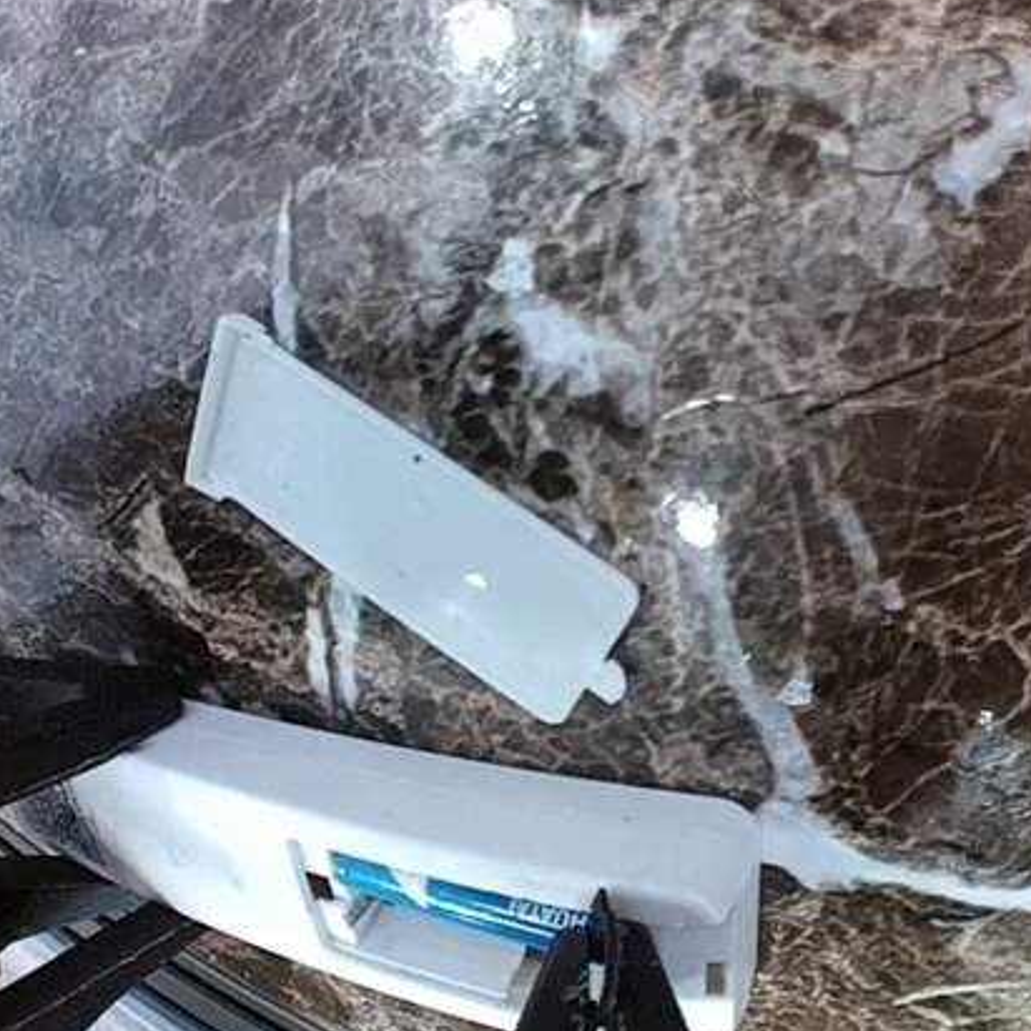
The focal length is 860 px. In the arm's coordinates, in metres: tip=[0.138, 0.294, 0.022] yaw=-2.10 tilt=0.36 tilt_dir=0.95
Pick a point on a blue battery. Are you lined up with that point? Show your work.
Blue battery: at (523, 921)
Where the gripper would land: (650, 853)
Error right in the picture: about -0.011 m
Error up in the picture: about 0.001 m
Picture right, in the arm's axes = (cos(yaw), sin(yaw)) = (cos(-2.10), sin(-2.10)) = (-0.505, -0.863)
Picture up, in the arm's axes = (-sin(yaw), cos(yaw)) = (0.863, -0.505)
Move = error right * picture right + error up * picture up = -0.011 * (-0.505, -0.863) + 0.001 * (0.863, -0.505) = (0.006, 0.009) m
New position = tip + move = (0.138, 0.294) + (0.006, 0.009) = (0.144, 0.303) m
Distance to move = sqrt(0.006^2 + 0.009^2) = 0.011 m
Lined up (within 0.02 m)? 0.011 < 0.02, so yes
